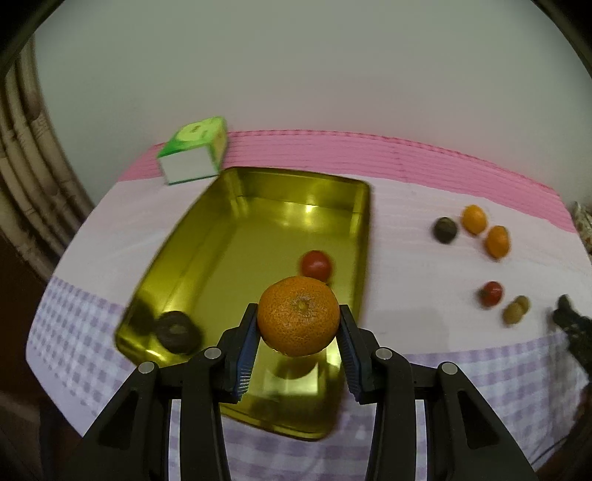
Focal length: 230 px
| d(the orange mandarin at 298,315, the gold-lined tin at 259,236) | 0.16 meters |
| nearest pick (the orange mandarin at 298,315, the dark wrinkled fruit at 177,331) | the orange mandarin |
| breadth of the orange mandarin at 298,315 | 0.04 meters |
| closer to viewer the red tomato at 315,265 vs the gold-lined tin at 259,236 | the red tomato |
